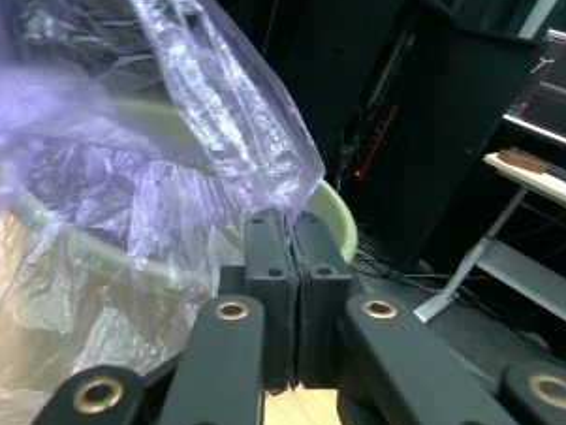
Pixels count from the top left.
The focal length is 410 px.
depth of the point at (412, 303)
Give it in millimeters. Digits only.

1876

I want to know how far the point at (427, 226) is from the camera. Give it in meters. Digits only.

1.754

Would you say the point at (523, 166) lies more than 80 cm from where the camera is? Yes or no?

yes

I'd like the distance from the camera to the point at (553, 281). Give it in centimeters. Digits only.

177.2

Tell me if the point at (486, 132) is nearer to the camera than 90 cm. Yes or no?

no

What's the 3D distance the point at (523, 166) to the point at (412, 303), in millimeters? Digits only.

745

